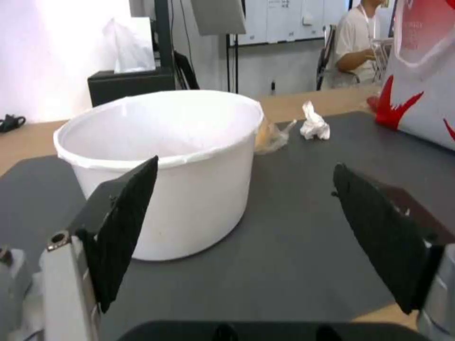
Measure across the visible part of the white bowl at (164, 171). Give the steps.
Real size ~ 21.4 cm
Edges: (152, 93), (179, 257)
Apparent size = sqrt((179 - 152)**2 + (257 - 93)**2) = 166 px
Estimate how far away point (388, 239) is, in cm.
8.6
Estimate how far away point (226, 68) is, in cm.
290.8
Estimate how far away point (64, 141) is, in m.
0.233
